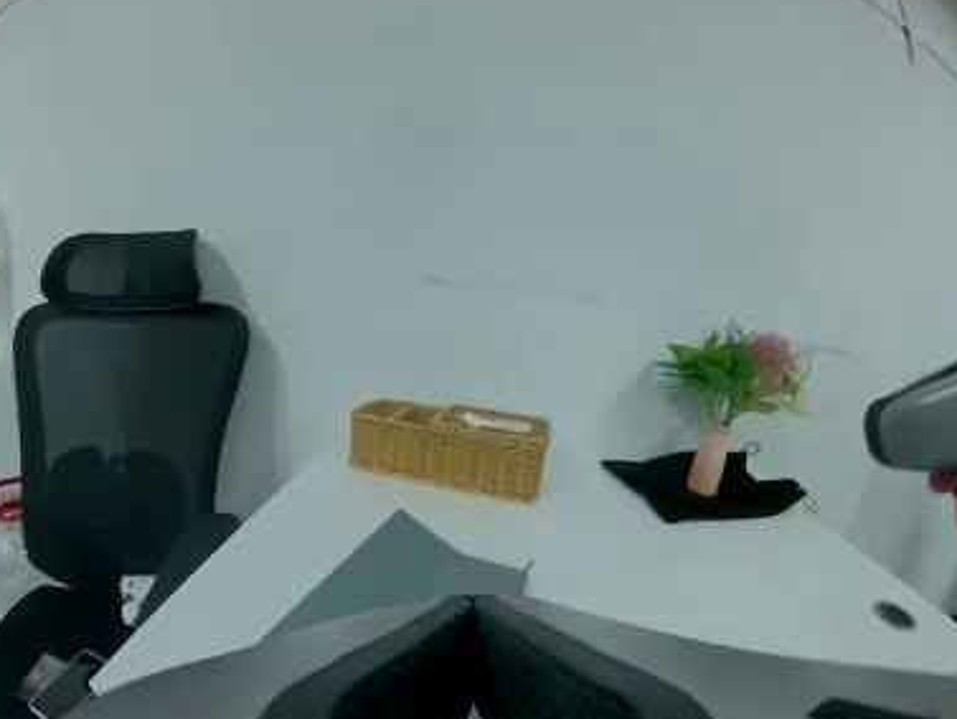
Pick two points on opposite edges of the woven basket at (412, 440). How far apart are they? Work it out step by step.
Physical span: about 28.5 cm
Edges: (351, 428), (541, 462)
Span in pixels = sqrt((541 - 351)^2 + (462 - 428)^2) = 193 px
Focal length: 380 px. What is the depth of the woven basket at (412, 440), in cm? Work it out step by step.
Depth = focal length * physical span / span in pixels = 380 * 28.5 / 193 = 56.1 cm
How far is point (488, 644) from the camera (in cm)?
9.6
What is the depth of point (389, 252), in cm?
64.5
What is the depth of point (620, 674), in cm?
6.3
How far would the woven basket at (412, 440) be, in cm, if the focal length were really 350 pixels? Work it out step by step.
Depth = focal length * physical span / span in pixels = 350 * 28.5 / 193 = 51.7 cm
